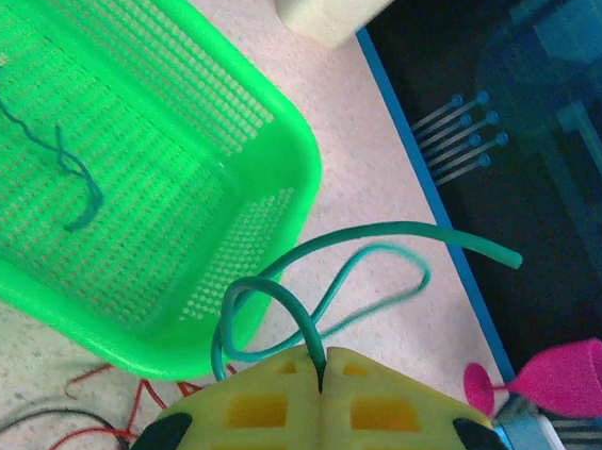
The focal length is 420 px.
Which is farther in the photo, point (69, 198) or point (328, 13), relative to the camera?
point (328, 13)

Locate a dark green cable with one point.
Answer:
(401, 229)

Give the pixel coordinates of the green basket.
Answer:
(294, 169)

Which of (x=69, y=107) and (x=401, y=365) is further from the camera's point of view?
(x=401, y=365)

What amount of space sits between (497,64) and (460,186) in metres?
0.199

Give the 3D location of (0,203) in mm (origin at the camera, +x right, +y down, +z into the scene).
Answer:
(-211, -15, 296)

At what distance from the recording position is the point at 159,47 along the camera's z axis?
0.365m

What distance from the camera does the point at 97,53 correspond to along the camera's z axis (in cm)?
37.7

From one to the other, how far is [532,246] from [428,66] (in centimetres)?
34.5

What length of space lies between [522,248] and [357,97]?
1.160 feet

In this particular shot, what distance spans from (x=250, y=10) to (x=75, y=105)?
1.014 feet

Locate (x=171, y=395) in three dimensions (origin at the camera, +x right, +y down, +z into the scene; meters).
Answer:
(-0.101, 0.132, 0.325)

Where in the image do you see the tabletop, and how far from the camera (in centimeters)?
(367, 126), 64.0 centimeters

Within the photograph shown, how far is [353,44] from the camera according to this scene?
70.8 cm

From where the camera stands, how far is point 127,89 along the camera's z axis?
1.278ft

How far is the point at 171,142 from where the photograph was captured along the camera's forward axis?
404 millimetres

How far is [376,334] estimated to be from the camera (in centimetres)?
49.0

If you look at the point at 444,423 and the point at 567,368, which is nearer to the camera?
the point at 444,423

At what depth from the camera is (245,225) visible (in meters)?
0.381

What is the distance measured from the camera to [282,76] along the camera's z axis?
55.4cm
